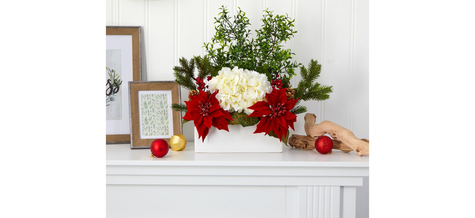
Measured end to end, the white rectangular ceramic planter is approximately 28 centimeters.
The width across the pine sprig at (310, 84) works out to 13 centimeters.
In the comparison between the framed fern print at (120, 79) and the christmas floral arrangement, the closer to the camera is the christmas floral arrangement.
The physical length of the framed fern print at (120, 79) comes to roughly 45 centimeters.
